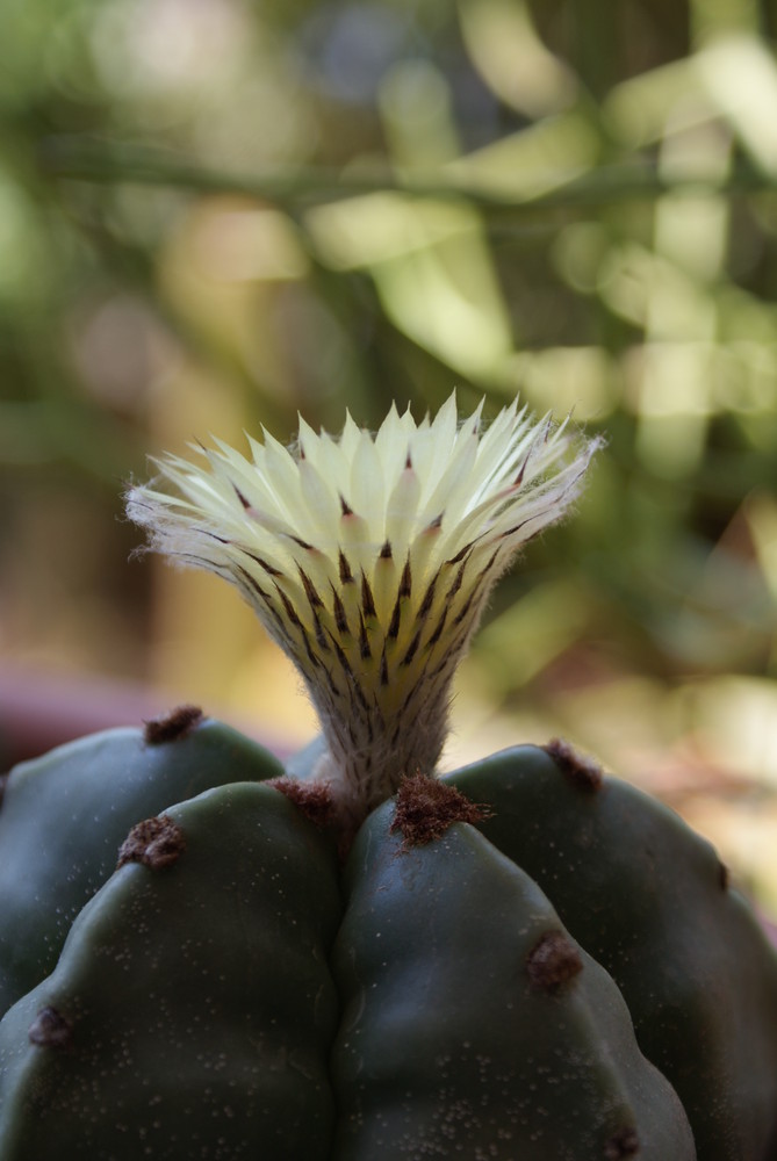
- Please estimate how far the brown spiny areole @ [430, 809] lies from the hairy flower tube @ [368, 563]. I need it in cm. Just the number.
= 2.1
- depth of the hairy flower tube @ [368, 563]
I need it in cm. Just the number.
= 14.3
